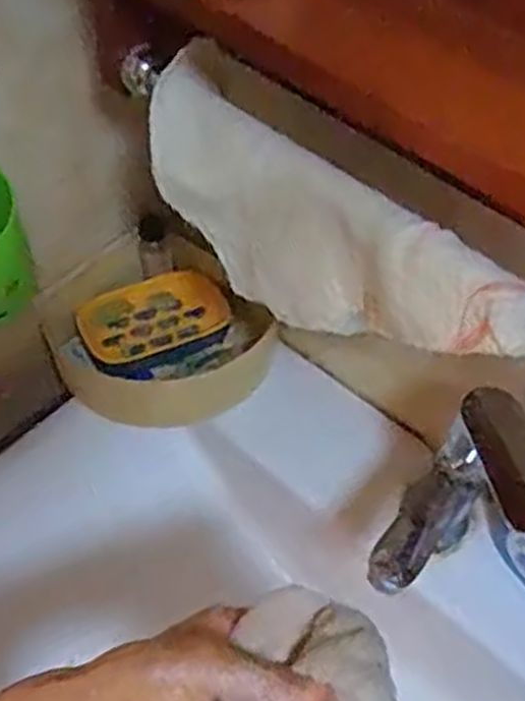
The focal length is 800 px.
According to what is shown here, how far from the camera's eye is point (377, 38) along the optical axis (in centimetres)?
41.1

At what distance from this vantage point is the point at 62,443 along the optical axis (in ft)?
2.154

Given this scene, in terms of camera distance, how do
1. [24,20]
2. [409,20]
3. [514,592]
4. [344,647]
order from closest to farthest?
[344,647]
[409,20]
[24,20]
[514,592]

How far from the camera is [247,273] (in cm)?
52.2

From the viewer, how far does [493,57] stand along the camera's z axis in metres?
0.401

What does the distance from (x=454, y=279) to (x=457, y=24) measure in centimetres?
12.6

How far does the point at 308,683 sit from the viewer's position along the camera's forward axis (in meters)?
0.347

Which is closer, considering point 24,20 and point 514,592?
point 24,20

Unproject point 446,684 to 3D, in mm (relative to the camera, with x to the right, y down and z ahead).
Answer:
(147, 268, 641)

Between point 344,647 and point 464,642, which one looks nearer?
point 344,647

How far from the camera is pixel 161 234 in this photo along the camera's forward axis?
2.405 ft

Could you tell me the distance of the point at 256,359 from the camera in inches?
25.79

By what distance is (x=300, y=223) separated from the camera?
1.571ft

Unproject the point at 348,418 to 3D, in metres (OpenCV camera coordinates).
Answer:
(0.074, 0.059, 0.695)

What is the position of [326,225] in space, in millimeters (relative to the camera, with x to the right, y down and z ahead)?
(37, -73, 468)

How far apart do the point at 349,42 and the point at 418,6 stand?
37 millimetres

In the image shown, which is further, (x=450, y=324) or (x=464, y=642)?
(x=464, y=642)

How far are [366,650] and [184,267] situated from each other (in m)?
0.458

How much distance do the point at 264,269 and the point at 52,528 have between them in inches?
11.64

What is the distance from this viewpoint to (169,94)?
47.0cm

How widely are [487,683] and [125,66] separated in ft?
1.731

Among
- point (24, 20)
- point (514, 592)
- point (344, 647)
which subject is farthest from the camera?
point (514, 592)

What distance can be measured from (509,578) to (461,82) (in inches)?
15.94
